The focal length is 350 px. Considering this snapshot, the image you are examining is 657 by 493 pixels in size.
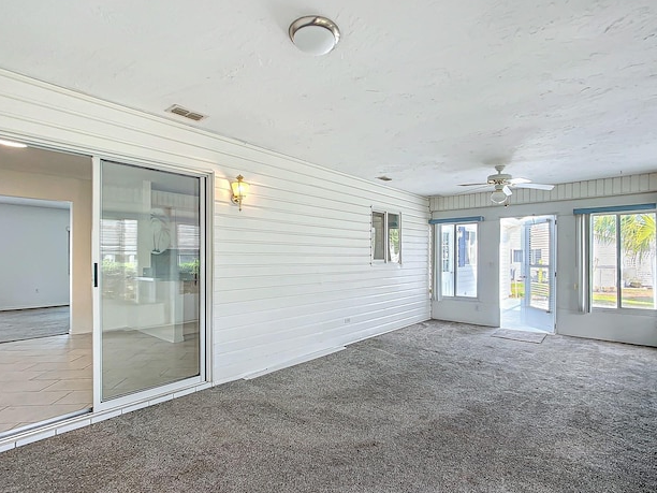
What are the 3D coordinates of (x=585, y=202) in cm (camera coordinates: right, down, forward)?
(457, -78, 611)

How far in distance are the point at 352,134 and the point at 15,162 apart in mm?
5019

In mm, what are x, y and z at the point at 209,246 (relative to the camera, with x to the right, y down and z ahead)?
(-1296, 1, 3806)

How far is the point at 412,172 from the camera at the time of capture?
556cm

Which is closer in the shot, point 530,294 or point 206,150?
point 206,150

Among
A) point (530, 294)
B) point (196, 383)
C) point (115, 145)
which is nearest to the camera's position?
point (115, 145)

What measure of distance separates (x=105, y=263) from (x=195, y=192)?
115 centimetres

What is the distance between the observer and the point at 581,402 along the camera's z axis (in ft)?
11.1

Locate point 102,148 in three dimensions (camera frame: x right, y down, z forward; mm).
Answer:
(-1975, -854, 3055)

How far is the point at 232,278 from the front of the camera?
13.0 ft

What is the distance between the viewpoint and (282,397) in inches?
137

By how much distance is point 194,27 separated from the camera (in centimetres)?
207

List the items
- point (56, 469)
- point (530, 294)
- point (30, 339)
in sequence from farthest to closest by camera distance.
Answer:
1. point (530, 294)
2. point (30, 339)
3. point (56, 469)

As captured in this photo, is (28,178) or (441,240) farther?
(441,240)

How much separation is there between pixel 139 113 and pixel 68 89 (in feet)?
1.78

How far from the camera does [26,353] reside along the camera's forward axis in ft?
15.9

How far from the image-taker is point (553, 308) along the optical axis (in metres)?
6.42

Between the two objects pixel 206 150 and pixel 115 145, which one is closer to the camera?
pixel 115 145

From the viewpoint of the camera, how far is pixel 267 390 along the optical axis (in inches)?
145

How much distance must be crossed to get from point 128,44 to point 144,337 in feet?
8.48

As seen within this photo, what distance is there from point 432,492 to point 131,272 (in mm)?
3090

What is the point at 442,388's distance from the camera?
3746mm

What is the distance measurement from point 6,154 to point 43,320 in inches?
160
